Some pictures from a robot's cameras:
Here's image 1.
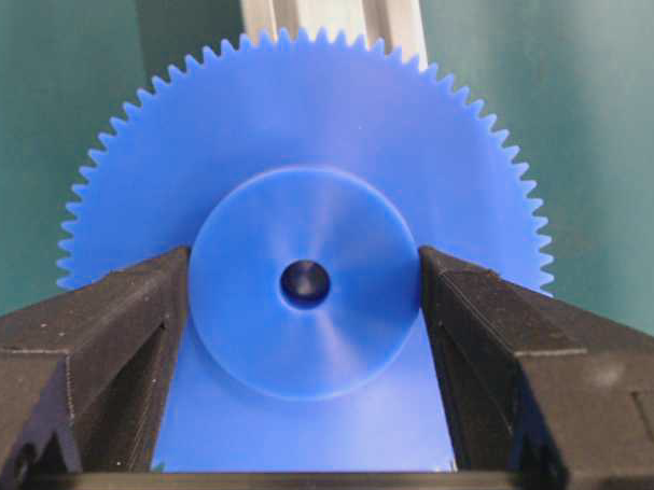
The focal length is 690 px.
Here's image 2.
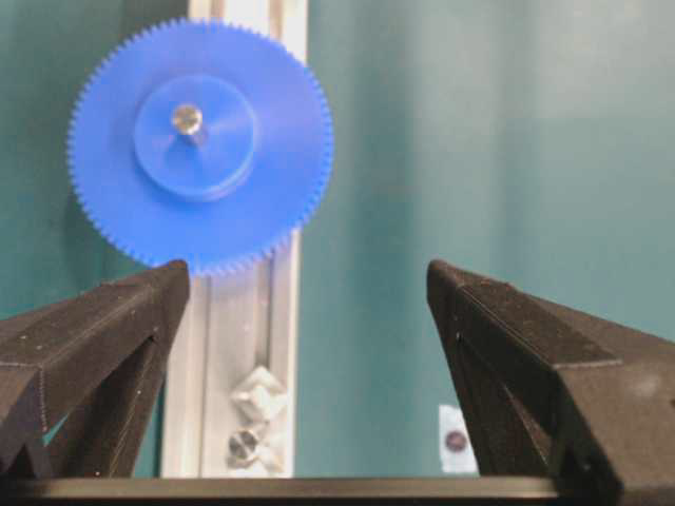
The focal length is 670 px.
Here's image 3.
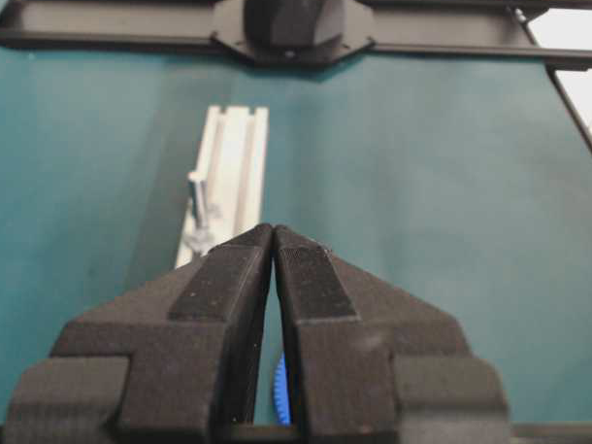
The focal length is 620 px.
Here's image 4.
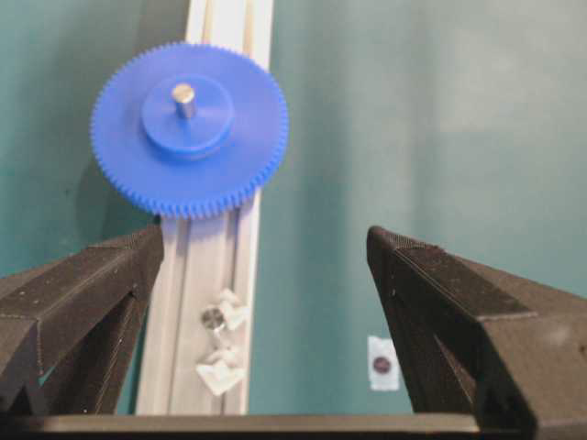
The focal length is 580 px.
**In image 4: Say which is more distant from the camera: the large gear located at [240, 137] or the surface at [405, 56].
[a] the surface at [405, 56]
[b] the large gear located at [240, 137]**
a

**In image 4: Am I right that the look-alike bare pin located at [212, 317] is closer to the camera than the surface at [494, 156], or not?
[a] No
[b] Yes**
b

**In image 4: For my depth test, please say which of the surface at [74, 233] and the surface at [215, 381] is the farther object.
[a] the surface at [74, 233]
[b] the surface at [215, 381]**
a

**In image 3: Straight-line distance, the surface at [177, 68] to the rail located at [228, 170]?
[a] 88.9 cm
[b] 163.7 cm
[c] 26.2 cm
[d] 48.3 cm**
c

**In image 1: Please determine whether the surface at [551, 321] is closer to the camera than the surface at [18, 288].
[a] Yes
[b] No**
a

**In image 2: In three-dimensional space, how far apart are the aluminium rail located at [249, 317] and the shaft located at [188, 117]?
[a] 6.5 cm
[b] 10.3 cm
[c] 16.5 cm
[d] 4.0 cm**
b

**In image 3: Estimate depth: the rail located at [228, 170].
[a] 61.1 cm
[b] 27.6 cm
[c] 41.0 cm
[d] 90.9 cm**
a

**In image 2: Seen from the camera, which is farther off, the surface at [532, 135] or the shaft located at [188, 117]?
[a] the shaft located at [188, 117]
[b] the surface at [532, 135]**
b

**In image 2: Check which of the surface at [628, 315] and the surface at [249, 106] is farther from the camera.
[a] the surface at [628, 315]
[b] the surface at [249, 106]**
a

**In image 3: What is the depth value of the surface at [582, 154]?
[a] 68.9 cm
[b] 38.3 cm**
a

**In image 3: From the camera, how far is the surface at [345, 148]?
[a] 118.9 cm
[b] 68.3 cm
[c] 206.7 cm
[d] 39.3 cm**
b

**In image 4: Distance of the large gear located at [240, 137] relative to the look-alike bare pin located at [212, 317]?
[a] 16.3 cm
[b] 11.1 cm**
b

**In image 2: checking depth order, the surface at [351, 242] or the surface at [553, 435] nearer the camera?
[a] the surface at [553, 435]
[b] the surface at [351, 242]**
a

